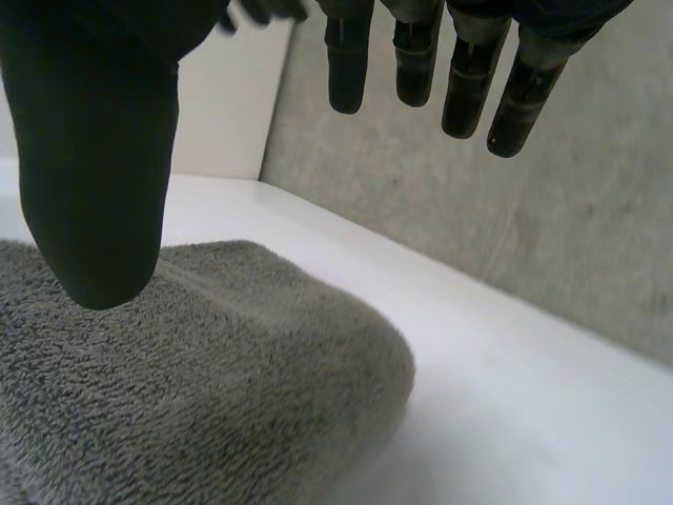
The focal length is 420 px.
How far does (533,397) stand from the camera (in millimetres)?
336

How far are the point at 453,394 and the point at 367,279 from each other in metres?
0.222

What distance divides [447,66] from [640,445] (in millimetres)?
569

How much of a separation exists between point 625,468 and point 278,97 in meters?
0.874

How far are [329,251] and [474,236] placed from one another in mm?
239

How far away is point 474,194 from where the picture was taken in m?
0.649

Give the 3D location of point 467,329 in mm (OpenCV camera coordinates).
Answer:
(143, 86, 441)

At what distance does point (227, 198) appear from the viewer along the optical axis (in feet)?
2.389

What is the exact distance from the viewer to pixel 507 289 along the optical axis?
2.038 feet

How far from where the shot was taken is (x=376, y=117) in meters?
0.761

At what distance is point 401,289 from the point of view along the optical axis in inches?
19.99

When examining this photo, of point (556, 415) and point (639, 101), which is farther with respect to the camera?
point (639, 101)

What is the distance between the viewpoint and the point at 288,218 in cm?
70.4

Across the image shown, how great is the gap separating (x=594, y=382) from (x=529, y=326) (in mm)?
114

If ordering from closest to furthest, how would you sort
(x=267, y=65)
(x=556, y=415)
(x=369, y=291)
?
(x=556, y=415) → (x=369, y=291) → (x=267, y=65)

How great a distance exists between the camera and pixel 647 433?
0.330 m

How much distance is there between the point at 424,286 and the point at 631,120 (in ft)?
1.080

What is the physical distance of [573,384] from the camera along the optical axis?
1.247 ft

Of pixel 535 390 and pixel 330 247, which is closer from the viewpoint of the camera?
pixel 535 390

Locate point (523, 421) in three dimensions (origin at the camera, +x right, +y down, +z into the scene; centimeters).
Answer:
(13.8, 12.5, 29.8)

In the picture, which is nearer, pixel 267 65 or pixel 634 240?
pixel 634 240

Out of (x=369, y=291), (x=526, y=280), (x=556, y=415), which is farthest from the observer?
(x=526, y=280)

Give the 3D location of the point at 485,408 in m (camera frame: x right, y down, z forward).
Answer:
(0.111, 0.116, 0.301)
